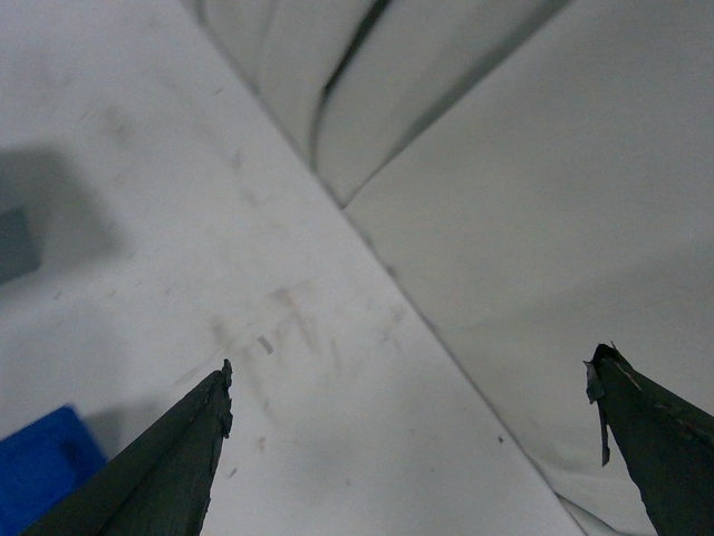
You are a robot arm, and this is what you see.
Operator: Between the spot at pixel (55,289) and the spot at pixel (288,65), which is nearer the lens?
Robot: The spot at pixel (55,289) is nearer the lens.
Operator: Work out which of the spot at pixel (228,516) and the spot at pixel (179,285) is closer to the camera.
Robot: The spot at pixel (228,516), I think.
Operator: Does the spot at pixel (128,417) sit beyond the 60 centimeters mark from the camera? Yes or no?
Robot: no
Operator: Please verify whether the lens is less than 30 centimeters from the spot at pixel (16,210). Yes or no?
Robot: yes
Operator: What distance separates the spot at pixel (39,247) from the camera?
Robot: Estimated at 28.8 centimeters.
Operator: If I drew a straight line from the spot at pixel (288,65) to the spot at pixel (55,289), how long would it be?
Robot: Looks like 22.5 centimeters.
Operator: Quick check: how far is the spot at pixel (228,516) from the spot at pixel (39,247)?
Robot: Straight line: 21.2 centimeters.
